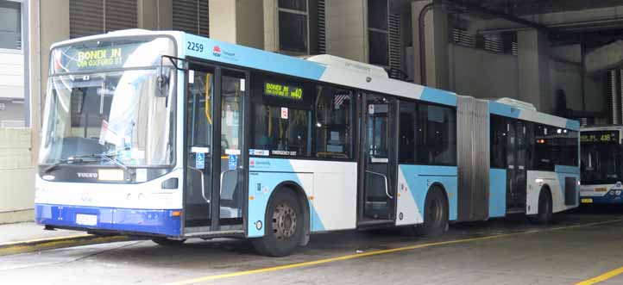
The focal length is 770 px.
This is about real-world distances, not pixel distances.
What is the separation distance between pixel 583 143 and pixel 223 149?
798 inches

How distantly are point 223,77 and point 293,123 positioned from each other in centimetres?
168

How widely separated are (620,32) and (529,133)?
841 inches

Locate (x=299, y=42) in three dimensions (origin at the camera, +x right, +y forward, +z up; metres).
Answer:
(-0.30, 19.75, 2.56)

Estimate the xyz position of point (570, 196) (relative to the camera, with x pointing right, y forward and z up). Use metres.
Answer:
(7.65, 22.73, -1.60)

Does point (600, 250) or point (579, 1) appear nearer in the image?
point (600, 250)

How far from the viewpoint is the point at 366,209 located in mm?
13781

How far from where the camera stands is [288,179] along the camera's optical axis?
37.6 ft

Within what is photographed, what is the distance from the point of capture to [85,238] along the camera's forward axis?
43.9 feet

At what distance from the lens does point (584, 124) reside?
144 feet

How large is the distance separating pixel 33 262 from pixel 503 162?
11879mm

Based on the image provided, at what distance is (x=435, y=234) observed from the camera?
16109 mm

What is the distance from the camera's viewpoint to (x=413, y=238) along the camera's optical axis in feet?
51.9

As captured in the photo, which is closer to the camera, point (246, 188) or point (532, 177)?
point (246, 188)

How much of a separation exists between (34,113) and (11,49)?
7607mm

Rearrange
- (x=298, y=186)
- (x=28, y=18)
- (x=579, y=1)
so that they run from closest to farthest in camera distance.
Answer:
(x=298, y=186), (x=28, y=18), (x=579, y=1)

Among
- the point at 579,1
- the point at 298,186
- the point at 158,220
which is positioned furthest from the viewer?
the point at 579,1

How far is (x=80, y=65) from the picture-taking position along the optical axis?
34.4 feet

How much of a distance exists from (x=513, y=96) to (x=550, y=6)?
4.66m

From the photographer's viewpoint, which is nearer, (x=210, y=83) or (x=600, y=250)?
(x=210, y=83)

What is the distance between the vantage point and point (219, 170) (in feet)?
33.9

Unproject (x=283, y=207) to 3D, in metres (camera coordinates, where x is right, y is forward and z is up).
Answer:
(-0.42, 11.48, -0.98)

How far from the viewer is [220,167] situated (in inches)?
407
